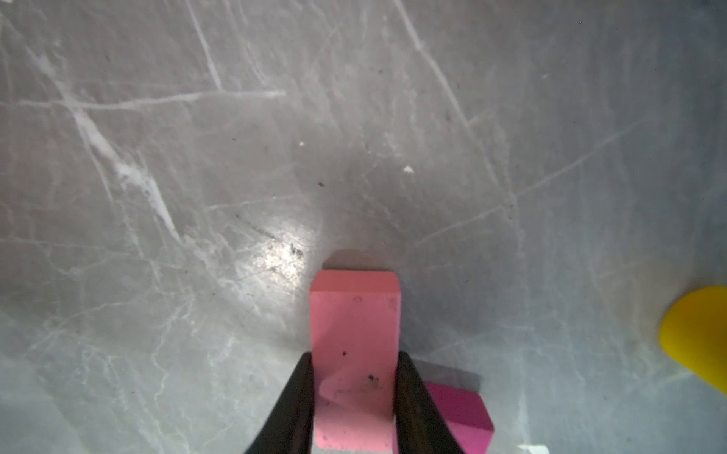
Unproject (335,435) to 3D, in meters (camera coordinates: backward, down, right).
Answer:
(-0.091, 0.072, -0.007)

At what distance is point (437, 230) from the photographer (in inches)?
3.51

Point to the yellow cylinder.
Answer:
(696, 338)

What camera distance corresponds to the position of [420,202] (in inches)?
3.43

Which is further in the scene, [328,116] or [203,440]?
[203,440]

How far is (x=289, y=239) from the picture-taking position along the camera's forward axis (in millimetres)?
93

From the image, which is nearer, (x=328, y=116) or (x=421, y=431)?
(x=421, y=431)

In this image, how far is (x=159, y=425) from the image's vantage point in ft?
0.39

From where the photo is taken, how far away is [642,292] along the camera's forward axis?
0.297 ft

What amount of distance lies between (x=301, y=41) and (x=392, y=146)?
0.132 feet

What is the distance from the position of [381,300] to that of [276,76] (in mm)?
73

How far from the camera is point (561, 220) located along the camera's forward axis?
8.6cm

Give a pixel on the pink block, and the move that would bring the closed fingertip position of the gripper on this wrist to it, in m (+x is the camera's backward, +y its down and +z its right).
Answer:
(354, 314), offset (0.015, -0.023, 0.001)

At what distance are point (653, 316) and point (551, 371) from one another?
4.0 cm

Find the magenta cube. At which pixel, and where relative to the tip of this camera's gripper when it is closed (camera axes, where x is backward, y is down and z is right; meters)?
[460,416], offset (0.002, 0.017, 0.039)

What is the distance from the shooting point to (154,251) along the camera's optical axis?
0.318 ft

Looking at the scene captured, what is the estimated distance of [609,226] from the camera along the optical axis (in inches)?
3.37

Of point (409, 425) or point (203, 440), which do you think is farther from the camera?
point (203, 440)

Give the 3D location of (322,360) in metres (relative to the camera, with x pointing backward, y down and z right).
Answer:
(-0.084, 0.043, -0.011)

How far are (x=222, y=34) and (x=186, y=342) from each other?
10.9cm
